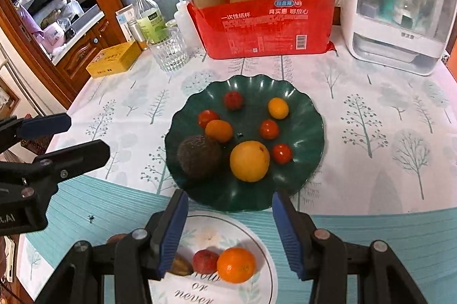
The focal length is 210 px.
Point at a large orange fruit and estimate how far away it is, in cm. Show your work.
Position in the image: (250, 161)
Edges: (249, 140), (249, 182)
Apparent size = 182 - 140 = 42 px
True size: about 5.4 cm
Depth = focal length * true size / apparent size = 210 * 5.4 / 42 = 27.0 cm
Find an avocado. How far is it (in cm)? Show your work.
Position in the image: (199, 157)
Edges: (179, 164), (221, 148)
Apparent size = sqrt((221 - 179)^2 + (164 - 148)^2) = 45 px
True size: about 6.0 cm
Depth = focal length * true size / apparent size = 210 * 6.0 / 45 = 28.0 cm
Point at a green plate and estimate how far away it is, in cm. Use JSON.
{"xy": [311, 124], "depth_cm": 29.3}
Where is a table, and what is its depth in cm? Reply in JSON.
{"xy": [399, 124], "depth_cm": 27.6}
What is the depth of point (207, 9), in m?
0.33
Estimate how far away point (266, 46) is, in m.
0.41
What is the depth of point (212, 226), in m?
0.26
